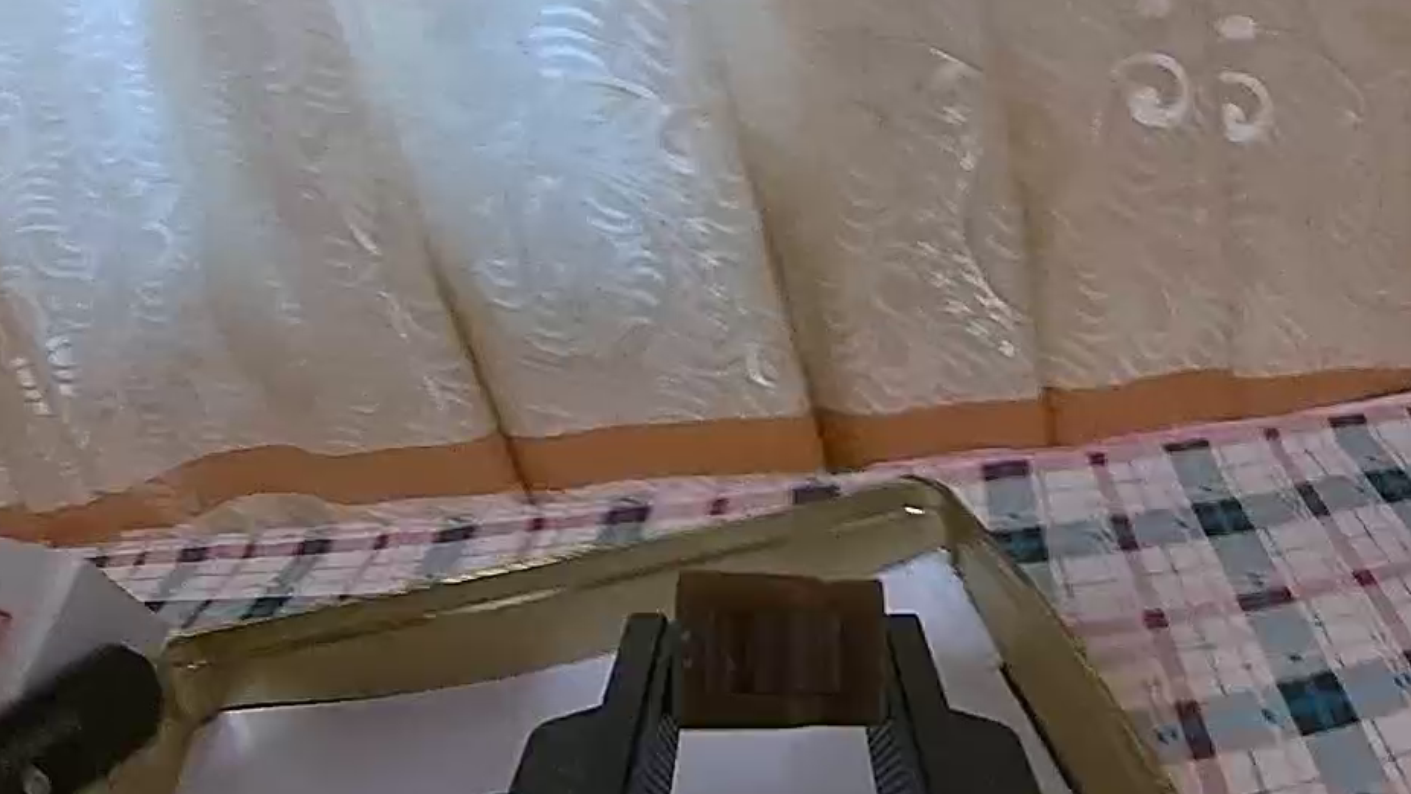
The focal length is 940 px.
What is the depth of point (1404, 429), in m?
0.362
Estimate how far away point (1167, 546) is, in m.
0.332
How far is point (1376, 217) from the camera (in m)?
0.349
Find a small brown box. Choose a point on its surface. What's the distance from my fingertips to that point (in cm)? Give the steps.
Where the fingertips would meet: at (772, 660), depth ≈ 12.9 cm
Small brown box: at (767, 646), depth ≈ 10.4 cm
Ahead = object depth − fingertip depth = 10.4 − 12.9 = -2.5 cm
Right of the fingertips ≈ -0.1 cm
Down from the fingertips ≈ -0.9 cm
Straight-line distance = √(ahead² + right² + down²) = √((-2.5)² + (-0.1)² + (-0.9)²) = 2.7 cm
